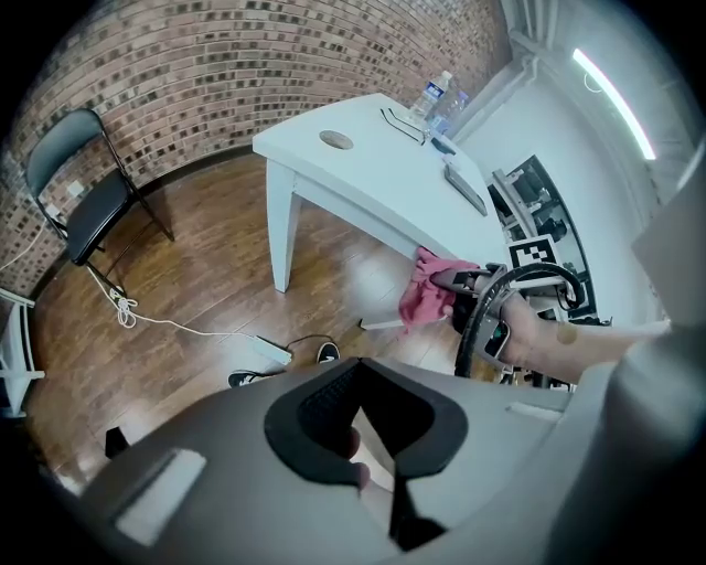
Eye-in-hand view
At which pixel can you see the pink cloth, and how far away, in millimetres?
(423, 296), 282 millimeters
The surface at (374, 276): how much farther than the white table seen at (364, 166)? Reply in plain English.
It's 862 millimeters farther away.
